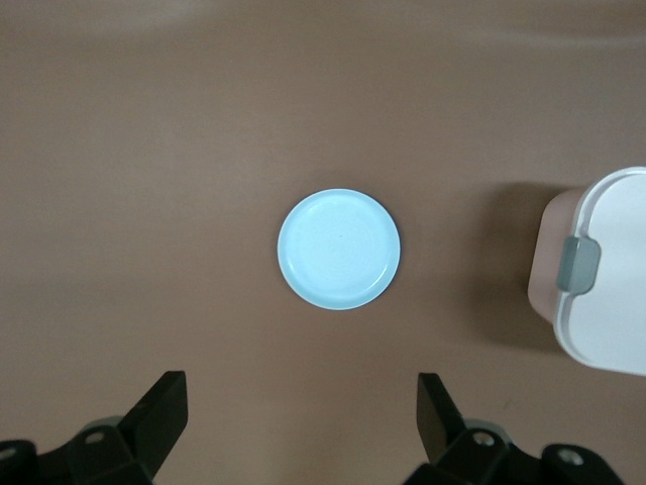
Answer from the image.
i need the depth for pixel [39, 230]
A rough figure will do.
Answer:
64 cm or so.
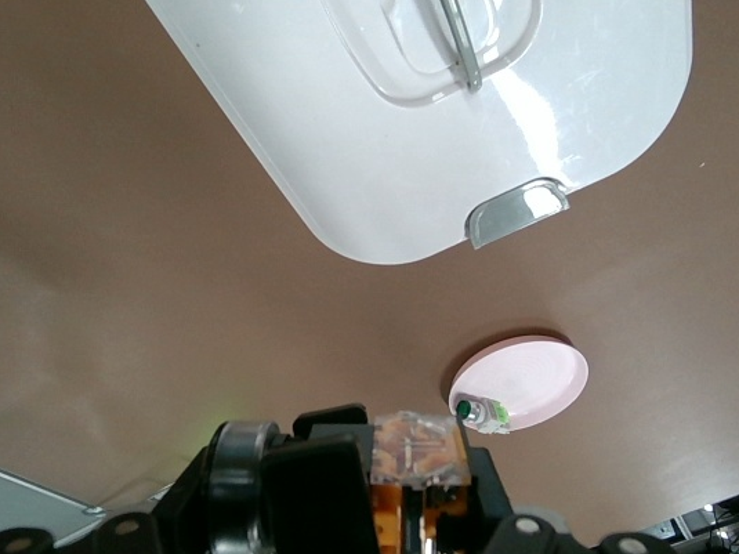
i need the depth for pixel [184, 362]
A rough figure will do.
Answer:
60 cm or so.
